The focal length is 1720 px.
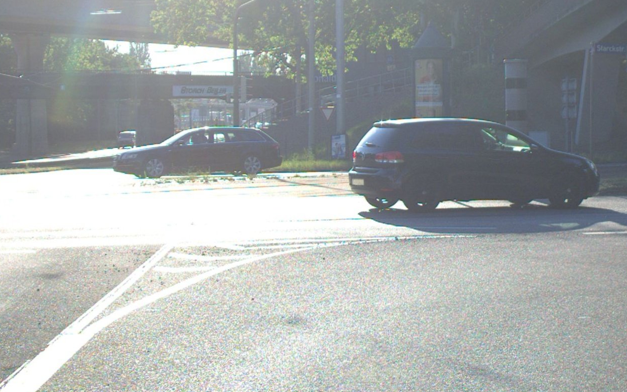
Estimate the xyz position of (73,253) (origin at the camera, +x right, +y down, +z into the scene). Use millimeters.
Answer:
(-2708, 645, 19426)

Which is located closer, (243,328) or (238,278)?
(243,328)

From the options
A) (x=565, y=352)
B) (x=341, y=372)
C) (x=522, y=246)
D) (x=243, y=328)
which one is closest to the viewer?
(x=341, y=372)

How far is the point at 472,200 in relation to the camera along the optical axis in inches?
1064

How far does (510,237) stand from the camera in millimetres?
21721

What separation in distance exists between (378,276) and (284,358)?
5.66 meters

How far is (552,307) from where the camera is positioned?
46.5 feet

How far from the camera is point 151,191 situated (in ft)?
112

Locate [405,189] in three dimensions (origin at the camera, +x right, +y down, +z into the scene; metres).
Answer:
(1.43, -0.10, 26.56)

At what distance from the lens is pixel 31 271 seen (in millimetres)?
17377

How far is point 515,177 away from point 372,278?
1106cm

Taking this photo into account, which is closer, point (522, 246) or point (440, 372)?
point (440, 372)

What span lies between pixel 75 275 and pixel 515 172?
11542 mm

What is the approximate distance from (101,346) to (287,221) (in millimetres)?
13397

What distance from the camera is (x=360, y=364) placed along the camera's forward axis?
10.7 meters

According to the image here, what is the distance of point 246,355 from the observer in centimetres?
1108

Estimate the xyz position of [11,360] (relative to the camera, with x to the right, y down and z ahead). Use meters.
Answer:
(-1.92, 1.03, 10.95)

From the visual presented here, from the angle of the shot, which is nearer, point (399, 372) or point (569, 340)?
point (399, 372)

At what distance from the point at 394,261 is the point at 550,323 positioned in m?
5.42

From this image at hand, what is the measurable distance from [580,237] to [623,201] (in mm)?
8260

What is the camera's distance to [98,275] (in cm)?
1686

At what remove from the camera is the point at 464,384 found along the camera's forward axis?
1018 cm

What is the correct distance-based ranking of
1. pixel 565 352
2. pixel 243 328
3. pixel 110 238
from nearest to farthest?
pixel 565 352 → pixel 243 328 → pixel 110 238
